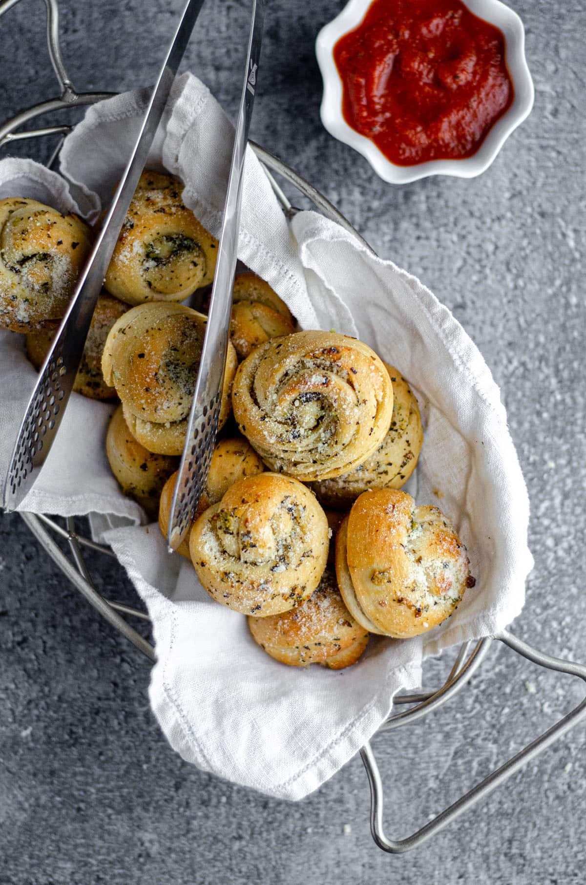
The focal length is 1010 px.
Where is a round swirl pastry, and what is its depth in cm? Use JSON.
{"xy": [313, 403], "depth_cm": 39.4}
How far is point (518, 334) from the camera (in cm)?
51.2
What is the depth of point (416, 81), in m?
0.457
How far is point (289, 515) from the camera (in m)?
0.399
